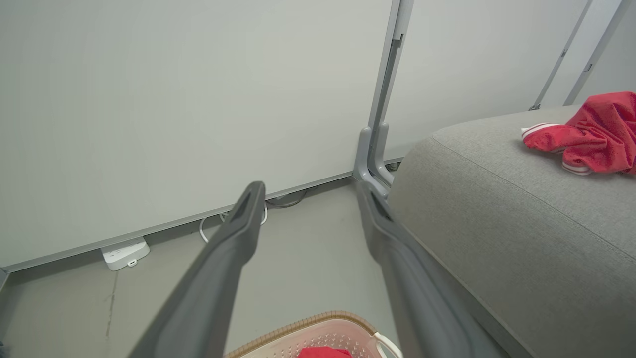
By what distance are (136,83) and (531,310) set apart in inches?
29.69

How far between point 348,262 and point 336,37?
0.56 metres

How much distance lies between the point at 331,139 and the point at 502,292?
1.694 feet

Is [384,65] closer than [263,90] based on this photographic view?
No

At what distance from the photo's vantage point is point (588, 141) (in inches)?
13.69

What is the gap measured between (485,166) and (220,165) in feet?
1.83

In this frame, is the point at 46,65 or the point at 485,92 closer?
the point at 46,65

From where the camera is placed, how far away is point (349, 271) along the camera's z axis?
2.012 feet

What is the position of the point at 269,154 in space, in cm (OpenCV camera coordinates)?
(-12.5, -4.5, 64.5)

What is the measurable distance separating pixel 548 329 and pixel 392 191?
1.231ft

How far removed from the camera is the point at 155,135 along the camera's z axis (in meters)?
0.49

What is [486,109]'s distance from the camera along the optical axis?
106.6cm

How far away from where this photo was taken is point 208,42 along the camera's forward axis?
451mm

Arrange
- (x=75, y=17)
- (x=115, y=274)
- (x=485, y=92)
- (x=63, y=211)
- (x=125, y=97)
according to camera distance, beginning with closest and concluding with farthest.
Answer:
(x=75, y=17)
(x=125, y=97)
(x=63, y=211)
(x=115, y=274)
(x=485, y=92)

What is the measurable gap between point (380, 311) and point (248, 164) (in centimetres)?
46.6

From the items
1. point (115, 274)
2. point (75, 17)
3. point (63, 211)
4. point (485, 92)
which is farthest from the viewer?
point (485, 92)

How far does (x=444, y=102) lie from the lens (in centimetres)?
89.6

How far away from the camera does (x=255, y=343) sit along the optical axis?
33.9 cm

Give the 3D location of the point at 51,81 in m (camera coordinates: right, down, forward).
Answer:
(-0.430, -0.145, 0.370)

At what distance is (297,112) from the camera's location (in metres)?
0.62

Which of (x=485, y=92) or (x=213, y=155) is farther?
(x=485, y=92)

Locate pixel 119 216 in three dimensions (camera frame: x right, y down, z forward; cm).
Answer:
(-44.5, 10.2, 53.9)

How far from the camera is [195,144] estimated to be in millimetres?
539
